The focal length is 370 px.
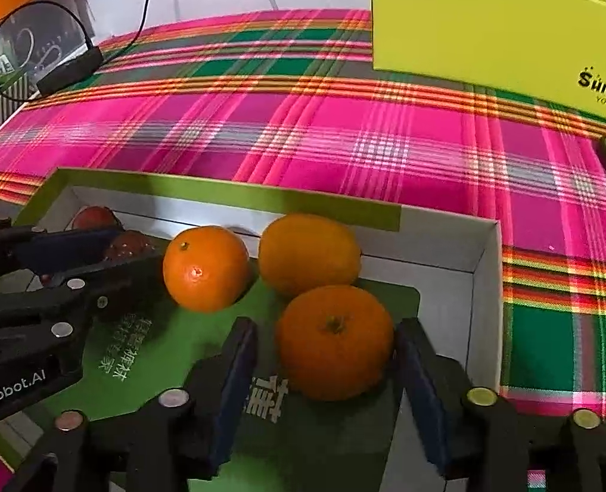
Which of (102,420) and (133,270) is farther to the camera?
(133,270)

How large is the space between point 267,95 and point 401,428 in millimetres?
239

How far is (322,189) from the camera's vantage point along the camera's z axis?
0.635 ft

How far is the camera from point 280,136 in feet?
0.746

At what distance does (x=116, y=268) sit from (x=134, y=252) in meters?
0.023

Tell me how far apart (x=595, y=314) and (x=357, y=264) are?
0.380 feet

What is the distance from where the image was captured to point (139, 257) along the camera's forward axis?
0.484 feet

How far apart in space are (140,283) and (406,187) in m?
0.138

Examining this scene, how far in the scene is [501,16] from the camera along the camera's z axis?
7.42 inches

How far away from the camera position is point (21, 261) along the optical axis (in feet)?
0.431

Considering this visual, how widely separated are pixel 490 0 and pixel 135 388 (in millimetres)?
304

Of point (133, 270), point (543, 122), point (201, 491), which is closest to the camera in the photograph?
point (201, 491)

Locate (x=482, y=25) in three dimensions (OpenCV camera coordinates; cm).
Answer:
(12.4, -15.5, 20.1)

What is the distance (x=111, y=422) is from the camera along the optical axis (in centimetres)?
7.0

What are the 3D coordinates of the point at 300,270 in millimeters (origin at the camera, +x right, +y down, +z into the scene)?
(-1, 9, 135)

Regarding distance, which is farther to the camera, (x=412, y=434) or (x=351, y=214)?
(x=351, y=214)

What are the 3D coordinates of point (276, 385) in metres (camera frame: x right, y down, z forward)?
(-0.011, 0.054, 0.134)

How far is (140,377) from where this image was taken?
0.141m

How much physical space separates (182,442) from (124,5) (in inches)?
26.95

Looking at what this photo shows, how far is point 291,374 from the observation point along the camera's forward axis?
0.380ft

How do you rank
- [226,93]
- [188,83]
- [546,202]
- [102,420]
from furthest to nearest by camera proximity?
[188,83] > [226,93] > [546,202] > [102,420]

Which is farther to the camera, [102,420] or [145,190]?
[145,190]

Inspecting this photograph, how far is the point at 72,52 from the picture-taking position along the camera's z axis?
0.507 m
